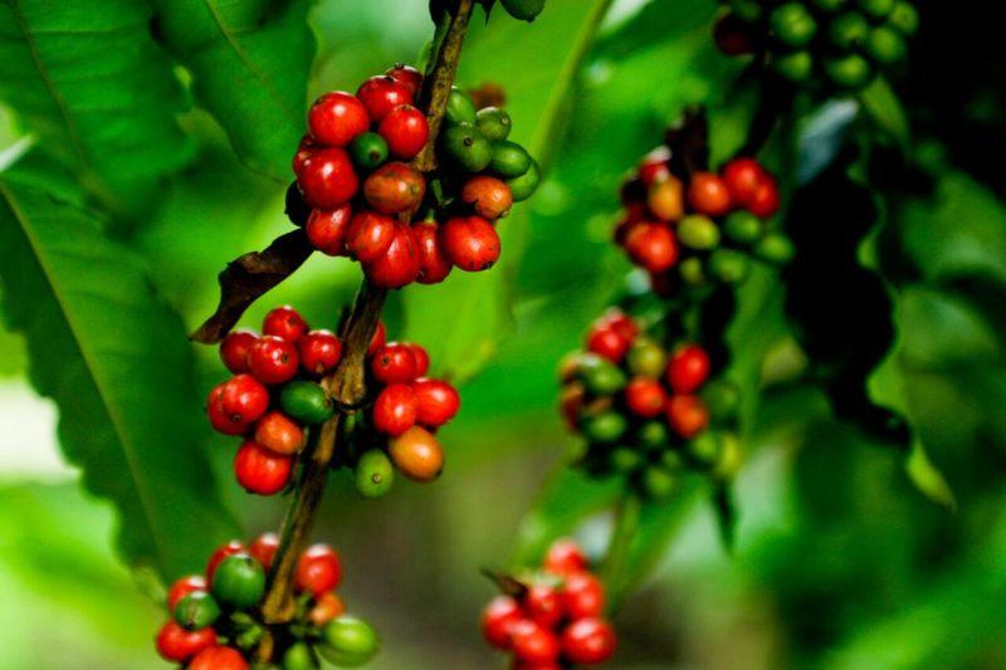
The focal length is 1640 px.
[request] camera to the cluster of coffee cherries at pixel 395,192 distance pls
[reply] 37.3 cm
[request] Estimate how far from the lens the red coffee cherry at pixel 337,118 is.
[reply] 38.2 cm
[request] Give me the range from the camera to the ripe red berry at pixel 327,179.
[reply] 37.6 cm
